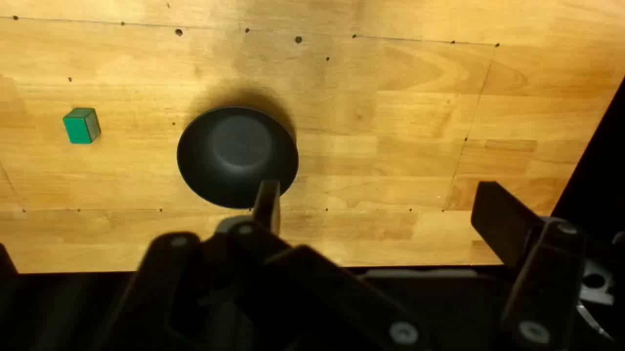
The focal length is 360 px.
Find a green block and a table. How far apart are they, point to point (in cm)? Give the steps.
Green block: pixel (81, 126), depth ≈ 46.0 cm
Table: pixel (371, 126), depth ≈ 52.1 cm
Offset in the image plane ≈ 38.2 cm
Depth offset = 52.1 - 46.0 = 6.1 cm
Total distance = √(offset in the image plane² + depth offset²) = √(38.2² + 6.1²) = 38.7 cm
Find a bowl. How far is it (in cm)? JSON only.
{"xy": [234, 155], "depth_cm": 51.7}
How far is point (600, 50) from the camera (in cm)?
49.0
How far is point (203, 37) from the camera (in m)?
0.442
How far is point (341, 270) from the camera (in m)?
0.087
